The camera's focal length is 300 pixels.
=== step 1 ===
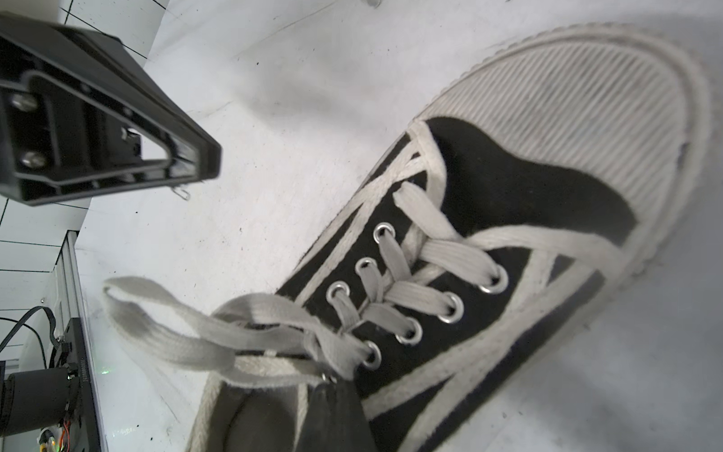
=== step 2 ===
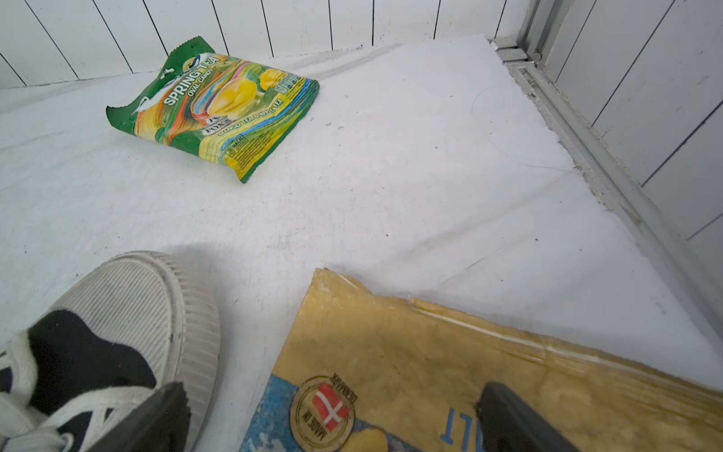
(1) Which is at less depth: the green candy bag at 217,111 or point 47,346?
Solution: point 47,346
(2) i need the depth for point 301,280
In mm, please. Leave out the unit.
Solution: 188
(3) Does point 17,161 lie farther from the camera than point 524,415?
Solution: Yes.
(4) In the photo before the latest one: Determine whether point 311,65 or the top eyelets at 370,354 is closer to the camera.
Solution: top eyelets at 370,354
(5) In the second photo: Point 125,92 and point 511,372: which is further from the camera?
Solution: point 125,92
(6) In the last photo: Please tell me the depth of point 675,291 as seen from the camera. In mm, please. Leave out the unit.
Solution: 184
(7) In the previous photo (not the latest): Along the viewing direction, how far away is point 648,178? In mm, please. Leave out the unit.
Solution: 81
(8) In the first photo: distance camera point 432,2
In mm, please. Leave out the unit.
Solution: 177
